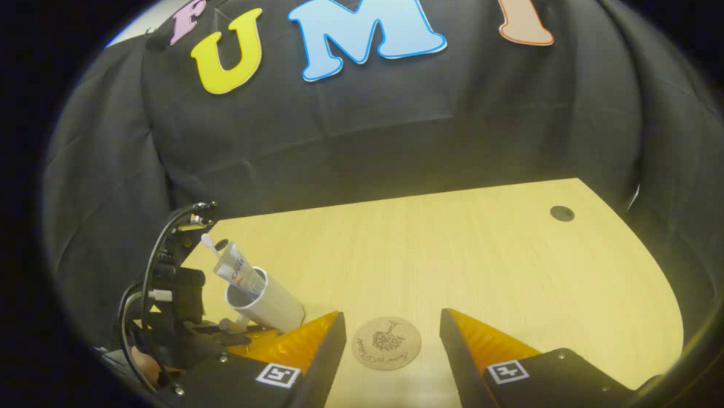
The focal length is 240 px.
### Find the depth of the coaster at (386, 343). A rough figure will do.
26 cm

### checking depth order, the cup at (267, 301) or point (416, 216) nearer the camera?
the cup at (267, 301)

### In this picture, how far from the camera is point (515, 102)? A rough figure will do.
40 cm

